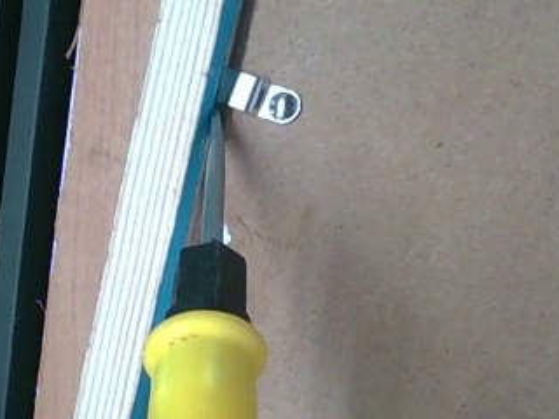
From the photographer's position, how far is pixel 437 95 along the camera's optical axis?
6.05 inches

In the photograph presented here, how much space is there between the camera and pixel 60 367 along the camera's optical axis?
0.568 ft

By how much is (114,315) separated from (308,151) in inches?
2.50

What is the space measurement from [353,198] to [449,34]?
0.040 m

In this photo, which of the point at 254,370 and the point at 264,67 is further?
the point at 264,67

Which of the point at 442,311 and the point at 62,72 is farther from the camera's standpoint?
the point at 62,72

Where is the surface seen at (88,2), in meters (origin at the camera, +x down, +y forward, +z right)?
(-0.053, 0.173, -0.049)

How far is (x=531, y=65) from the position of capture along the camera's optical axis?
0.149 meters

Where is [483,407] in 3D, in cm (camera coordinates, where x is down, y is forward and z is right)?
(4.3, 15.0, 4.3)

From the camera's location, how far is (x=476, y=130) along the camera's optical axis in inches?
5.97

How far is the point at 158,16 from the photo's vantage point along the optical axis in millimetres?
169

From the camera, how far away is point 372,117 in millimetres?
156

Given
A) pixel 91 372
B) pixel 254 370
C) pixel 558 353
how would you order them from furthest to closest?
pixel 91 372 > pixel 558 353 > pixel 254 370

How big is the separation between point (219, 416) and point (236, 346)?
0.045 feet

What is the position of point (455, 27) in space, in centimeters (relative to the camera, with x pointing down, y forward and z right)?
(-3.8, 15.3, 3.7)

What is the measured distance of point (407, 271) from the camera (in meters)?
0.154

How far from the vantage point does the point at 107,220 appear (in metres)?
0.171

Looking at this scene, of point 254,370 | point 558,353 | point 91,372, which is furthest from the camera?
point 91,372

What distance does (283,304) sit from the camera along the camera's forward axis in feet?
0.526

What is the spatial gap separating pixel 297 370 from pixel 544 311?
5.4cm

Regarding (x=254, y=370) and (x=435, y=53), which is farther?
(x=435, y=53)

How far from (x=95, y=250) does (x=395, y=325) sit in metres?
0.076
